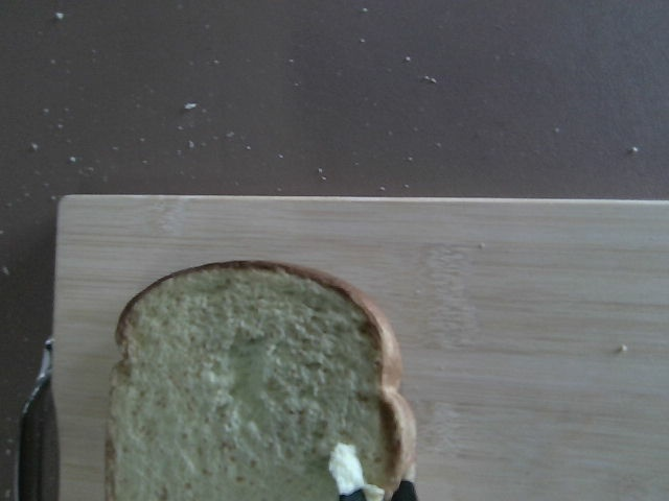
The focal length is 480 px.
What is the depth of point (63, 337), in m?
0.20
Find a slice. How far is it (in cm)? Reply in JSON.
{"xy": [258, 364], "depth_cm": 15.8}
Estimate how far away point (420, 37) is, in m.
0.20
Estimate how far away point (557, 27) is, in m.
0.19
